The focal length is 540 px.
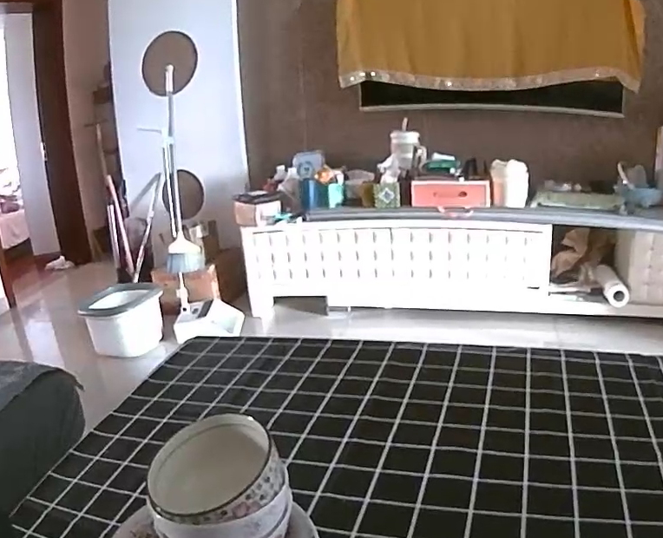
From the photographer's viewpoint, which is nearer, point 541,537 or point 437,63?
point 541,537

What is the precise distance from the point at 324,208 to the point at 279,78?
0.716 m

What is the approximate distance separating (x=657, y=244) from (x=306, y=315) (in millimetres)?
1399

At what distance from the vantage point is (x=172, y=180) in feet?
6.335

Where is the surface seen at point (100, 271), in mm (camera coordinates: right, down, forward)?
(-1525, -57, 3273)

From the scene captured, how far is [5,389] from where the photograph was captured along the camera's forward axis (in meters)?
0.820

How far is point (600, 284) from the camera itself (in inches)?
72.83

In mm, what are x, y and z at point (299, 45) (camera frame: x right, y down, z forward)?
(-167, -996, 2195)

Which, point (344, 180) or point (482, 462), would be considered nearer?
point (482, 462)

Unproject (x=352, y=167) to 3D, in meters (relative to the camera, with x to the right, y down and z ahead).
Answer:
(0.082, -0.446, 2.276)

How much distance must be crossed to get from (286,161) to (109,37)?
1165mm

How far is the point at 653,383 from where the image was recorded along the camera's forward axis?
0.613 meters

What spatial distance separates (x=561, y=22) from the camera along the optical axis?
1.804m

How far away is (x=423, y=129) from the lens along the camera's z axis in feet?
7.035

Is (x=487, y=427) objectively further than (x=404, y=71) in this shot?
No

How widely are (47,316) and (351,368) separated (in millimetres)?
2435

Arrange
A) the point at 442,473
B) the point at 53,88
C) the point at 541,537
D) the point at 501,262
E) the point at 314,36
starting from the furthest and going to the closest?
the point at 53,88 > the point at 314,36 > the point at 501,262 > the point at 442,473 > the point at 541,537

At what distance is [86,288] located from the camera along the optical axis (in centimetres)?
296.3

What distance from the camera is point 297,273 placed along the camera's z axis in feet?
6.855

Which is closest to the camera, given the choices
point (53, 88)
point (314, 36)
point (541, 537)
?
point (541, 537)

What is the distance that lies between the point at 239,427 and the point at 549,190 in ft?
5.683

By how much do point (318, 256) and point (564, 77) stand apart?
47.30 inches

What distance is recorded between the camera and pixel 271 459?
0.361 meters
